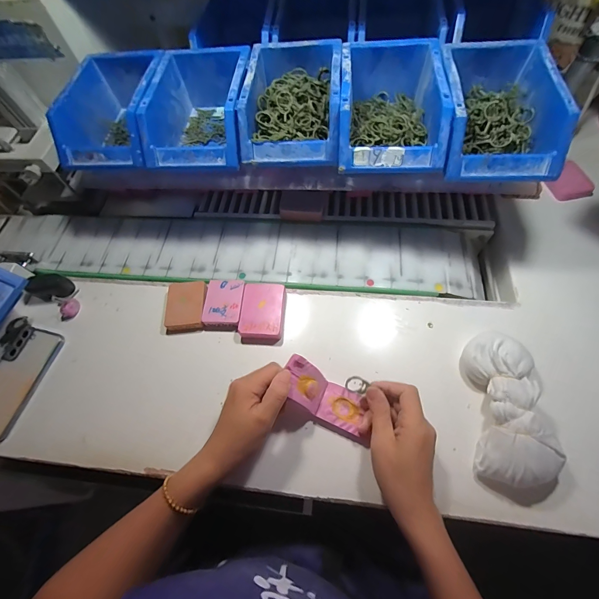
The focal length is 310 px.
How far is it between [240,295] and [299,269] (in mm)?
97

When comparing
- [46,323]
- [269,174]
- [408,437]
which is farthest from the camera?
[46,323]

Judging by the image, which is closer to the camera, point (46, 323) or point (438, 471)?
point (438, 471)

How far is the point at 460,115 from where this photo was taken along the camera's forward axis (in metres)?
0.330

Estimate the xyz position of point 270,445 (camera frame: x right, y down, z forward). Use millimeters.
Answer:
(-35, 175, 367)

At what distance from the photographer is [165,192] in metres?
0.573

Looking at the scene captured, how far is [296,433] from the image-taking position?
0.371 meters

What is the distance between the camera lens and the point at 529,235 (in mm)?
467

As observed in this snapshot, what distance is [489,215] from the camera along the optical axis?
491 millimetres

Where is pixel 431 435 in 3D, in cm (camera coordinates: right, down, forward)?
(13.1, 13.6, 30.6)

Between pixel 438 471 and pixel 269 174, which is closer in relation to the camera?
pixel 438 471

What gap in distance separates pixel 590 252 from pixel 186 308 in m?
0.590

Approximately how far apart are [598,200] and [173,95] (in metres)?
0.672

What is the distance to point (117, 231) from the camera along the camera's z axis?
0.530m

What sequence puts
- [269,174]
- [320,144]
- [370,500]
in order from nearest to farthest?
[370,500] → [320,144] → [269,174]

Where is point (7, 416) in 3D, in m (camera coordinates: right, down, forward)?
(-0.385, 0.154, 0.405)

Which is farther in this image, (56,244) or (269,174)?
(56,244)

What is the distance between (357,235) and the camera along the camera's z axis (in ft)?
1.589

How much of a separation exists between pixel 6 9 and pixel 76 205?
26.7 centimetres

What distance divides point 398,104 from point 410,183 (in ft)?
0.425

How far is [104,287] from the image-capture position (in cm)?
48.1

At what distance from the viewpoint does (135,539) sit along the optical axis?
0.290m

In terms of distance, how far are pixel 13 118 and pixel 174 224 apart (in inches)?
11.42
